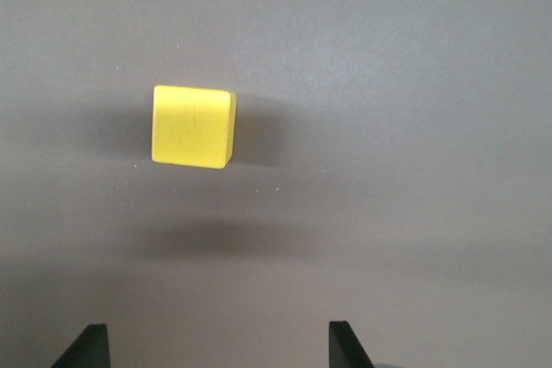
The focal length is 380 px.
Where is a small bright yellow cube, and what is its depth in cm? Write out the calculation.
Pixel: (193, 118)
Edge pixels: (153, 124), (233, 130)
Size in the image = sqrt((233 - 153)^2 + (130 - 124)^2) = 80 px
True size ≈ 5.2 cm
Distance from the camera = focal length * true size / size in the image = 380 * 5.2 / 80 = 24.7 cm
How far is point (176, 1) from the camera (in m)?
0.269
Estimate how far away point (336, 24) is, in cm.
26.6
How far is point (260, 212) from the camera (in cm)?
30.3
